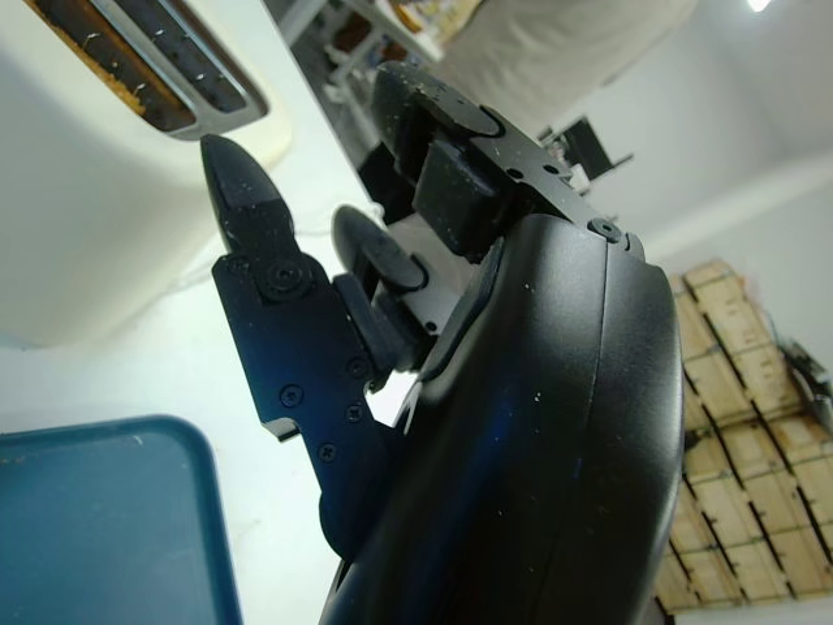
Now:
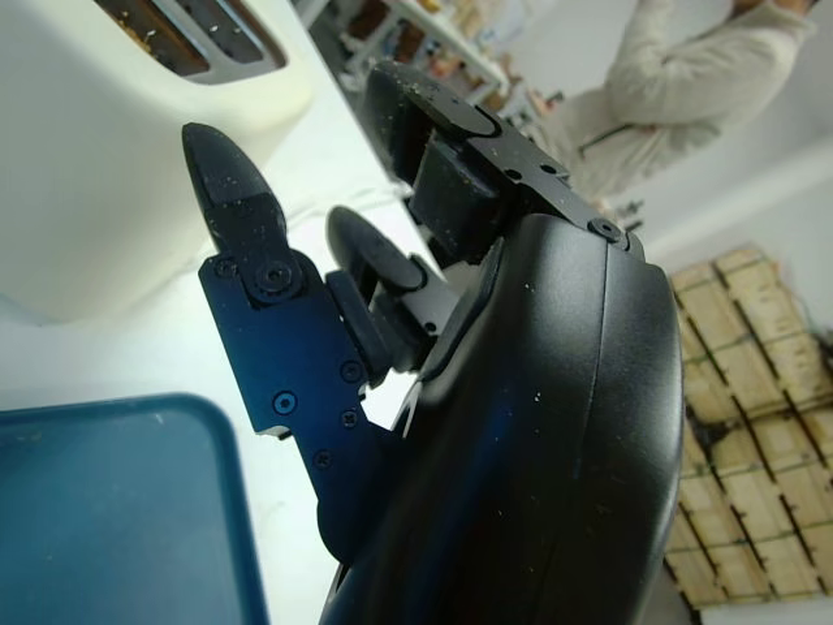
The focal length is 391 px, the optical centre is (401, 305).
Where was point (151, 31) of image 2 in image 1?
[140, 85]
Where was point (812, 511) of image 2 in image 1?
[780, 517]
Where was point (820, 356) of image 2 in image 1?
[786, 367]
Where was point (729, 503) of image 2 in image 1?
[700, 509]
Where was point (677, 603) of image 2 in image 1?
[652, 608]
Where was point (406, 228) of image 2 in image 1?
hidden
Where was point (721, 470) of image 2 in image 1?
[693, 477]
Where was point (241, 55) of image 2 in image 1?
[225, 101]
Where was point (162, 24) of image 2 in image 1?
[149, 76]
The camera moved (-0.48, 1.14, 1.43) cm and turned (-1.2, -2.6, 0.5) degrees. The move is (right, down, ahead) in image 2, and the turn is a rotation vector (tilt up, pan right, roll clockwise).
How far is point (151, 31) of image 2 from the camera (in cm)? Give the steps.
Same point in image 1: (140, 85)
Lens distortion: small
With the camera's turn undone = (140, 85) rotated by (1.2, 2.6, -0.5) degrees = (160, 83)
Parallax in y = 83 - 31 = 52 px
Pixels from centre = 83 - 305 = -222 px
Depth = (focal length * move down - pixels from centre * move ahead) / parallax = (391 * 1.14 - (-222) * 1.43) / 52 = (445.74 - (-317.46)) / 52 = 763.2 / 52 = 14.7 cm
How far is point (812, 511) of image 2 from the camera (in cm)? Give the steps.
Same point in image 1: (780, 517)
Lens distortion: too large to triangulate
Estimated depth ~ 224.5 cm
